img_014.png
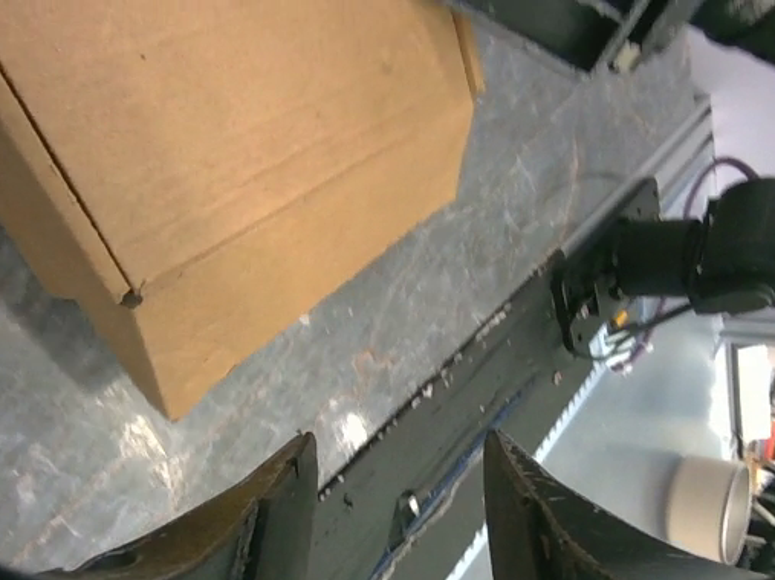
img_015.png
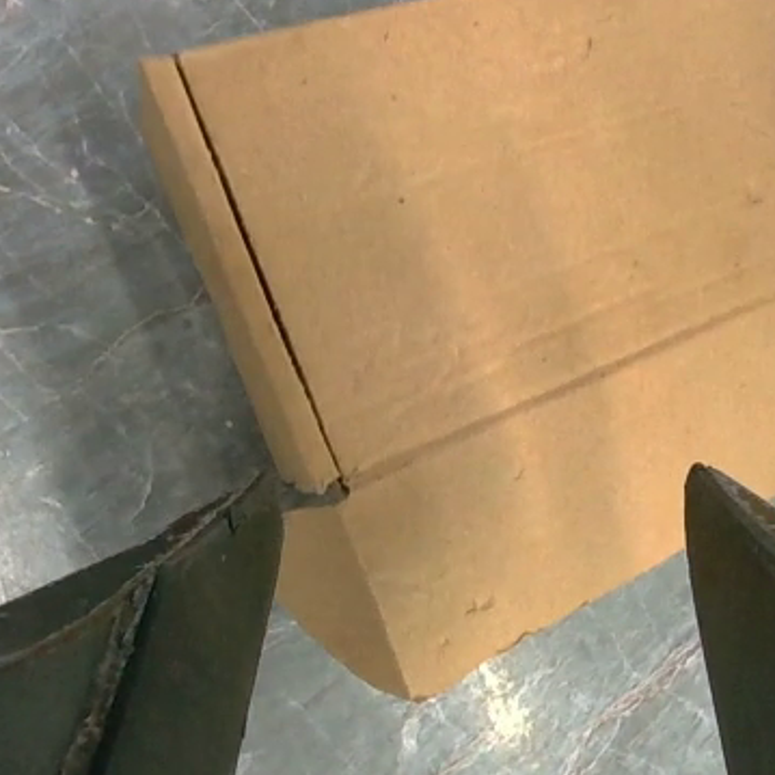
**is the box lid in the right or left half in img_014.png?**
left

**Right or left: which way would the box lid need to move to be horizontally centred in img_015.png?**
left

